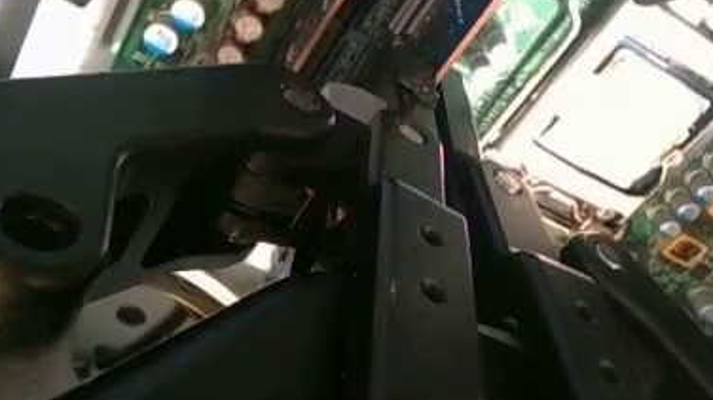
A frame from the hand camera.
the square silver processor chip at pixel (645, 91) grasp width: 5 cm
